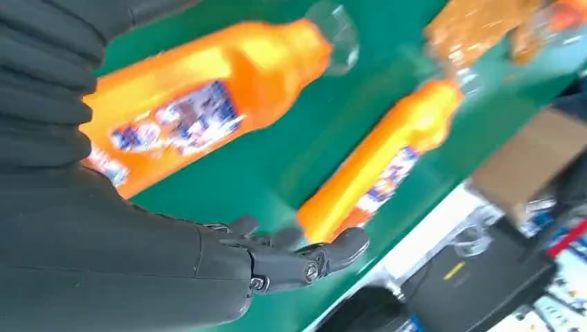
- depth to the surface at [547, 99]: 63.2 cm.
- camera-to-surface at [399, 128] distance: 36.2 cm.
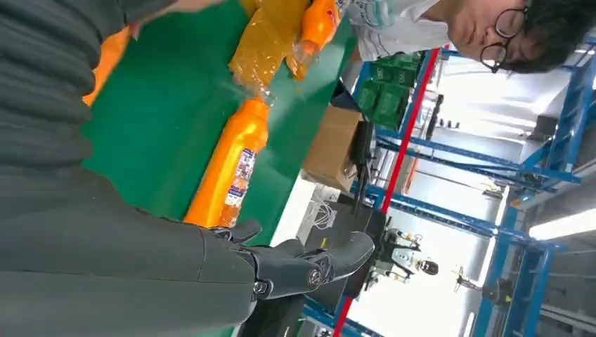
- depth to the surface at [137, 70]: 36.1 cm.
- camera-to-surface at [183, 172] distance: 48.0 cm.
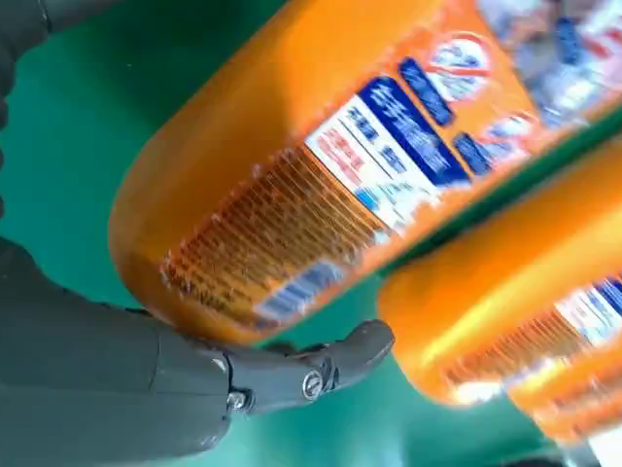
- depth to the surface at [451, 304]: 20.4 cm.
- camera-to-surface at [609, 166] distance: 18.1 cm.
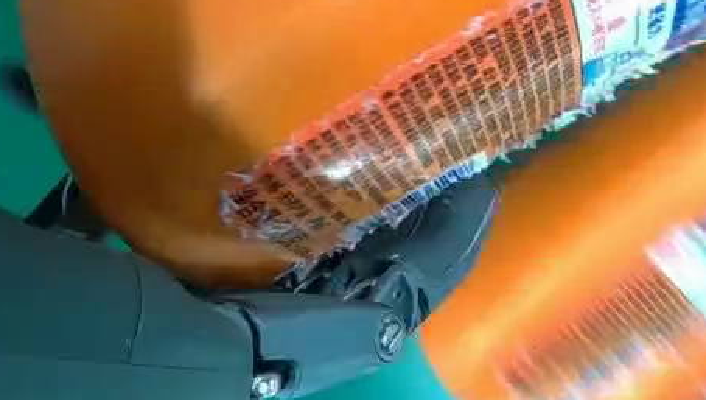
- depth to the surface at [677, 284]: 21.5 cm.
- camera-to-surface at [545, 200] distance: 21.9 cm.
